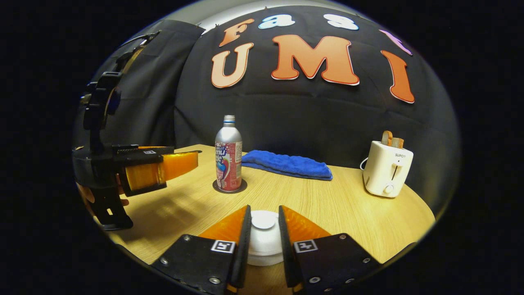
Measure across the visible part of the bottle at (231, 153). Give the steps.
Physical size ≈ 6.0 cm
Endpoints: (215, 153), (241, 153)
Size in the image = 241 - 215 = 26 px
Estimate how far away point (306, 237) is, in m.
0.078
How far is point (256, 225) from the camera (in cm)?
10.8
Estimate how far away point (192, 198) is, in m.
0.255
